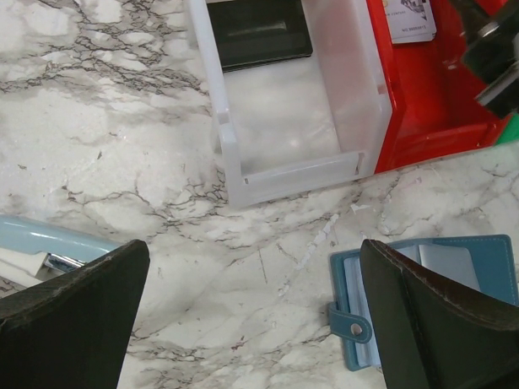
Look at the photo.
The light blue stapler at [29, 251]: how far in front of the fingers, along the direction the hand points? about 5.3 cm
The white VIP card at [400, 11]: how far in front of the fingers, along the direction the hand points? about 26.0 cm
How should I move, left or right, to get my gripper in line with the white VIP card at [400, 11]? right
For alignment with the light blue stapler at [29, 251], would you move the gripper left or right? left
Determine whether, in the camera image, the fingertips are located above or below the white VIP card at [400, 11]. below
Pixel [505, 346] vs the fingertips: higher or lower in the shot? lower
